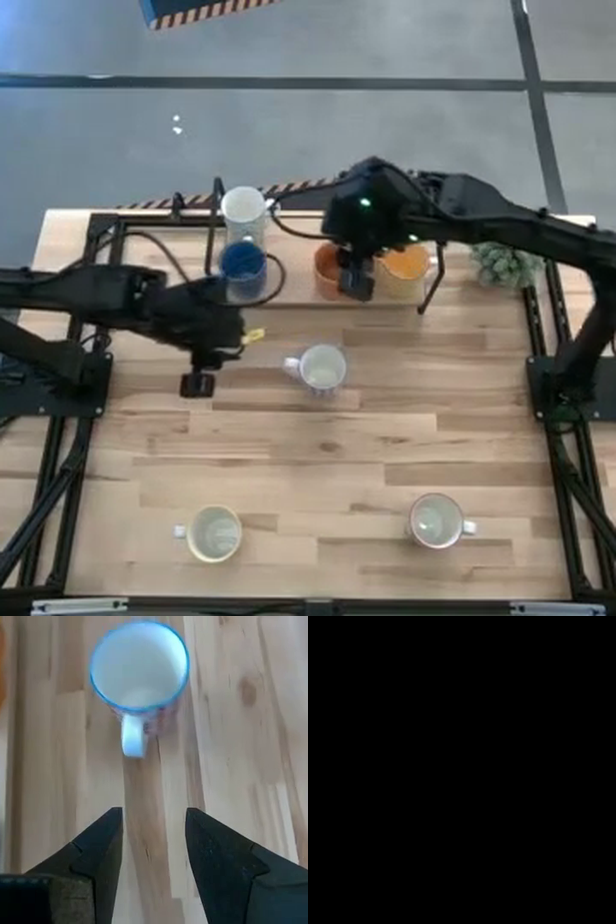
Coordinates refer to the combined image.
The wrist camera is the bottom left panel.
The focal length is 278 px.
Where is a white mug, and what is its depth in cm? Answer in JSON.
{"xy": [139, 671], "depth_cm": 26.3}
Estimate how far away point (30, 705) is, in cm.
35.3
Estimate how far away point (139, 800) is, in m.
0.31
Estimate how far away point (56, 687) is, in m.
0.35
